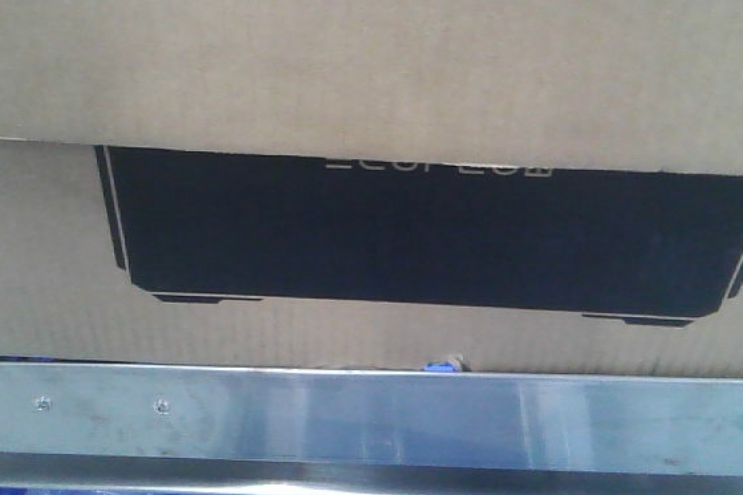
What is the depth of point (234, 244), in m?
0.26
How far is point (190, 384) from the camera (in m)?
0.30
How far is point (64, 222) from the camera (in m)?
0.26
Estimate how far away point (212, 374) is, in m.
0.30
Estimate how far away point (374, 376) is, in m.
0.29
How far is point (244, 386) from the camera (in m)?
0.30
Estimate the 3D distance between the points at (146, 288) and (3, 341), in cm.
7.7
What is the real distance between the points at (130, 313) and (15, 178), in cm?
7.4
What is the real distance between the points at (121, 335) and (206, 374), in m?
0.04
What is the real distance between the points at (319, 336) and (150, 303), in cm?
7.4
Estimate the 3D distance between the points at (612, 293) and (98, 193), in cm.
21.0
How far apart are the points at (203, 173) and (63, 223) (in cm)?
6.4
